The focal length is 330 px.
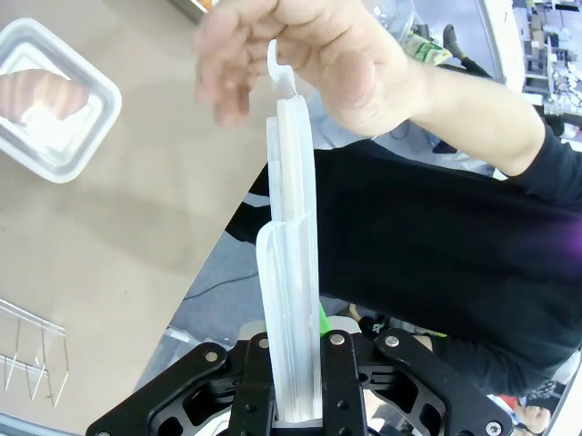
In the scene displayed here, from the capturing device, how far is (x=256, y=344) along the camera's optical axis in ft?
0.34

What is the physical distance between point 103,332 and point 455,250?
0.54 meters

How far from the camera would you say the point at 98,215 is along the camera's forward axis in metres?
0.40

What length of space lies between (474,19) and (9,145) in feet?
11.65

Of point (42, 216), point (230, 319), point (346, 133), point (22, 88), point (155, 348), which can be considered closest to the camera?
point (22, 88)

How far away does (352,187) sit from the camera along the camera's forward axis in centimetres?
57.8

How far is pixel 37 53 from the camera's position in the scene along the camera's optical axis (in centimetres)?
28.2

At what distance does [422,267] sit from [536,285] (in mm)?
179

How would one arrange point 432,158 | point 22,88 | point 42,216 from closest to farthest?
1. point 22,88
2. point 42,216
3. point 432,158

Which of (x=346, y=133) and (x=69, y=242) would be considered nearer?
(x=69, y=242)

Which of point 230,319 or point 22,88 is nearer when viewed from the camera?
point 22,88

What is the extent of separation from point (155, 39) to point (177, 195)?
23.2 cm

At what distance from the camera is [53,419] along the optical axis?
382 millimetres

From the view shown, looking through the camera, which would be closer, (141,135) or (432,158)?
(141,135)

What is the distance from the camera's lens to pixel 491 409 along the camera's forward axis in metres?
0.07

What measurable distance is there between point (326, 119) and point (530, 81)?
4258mm

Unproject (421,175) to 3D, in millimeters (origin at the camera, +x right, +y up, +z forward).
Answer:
(213, 81, 507)

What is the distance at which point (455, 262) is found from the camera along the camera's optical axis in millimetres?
442

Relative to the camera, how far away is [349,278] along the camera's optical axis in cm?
56.2

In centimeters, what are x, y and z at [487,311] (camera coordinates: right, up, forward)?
(28.0, -12.2, 40.1)

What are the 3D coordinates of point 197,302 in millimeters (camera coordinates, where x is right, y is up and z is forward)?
(-471, -395, 1603)

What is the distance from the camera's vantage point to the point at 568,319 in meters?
0.33

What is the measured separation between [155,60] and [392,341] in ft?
1.48
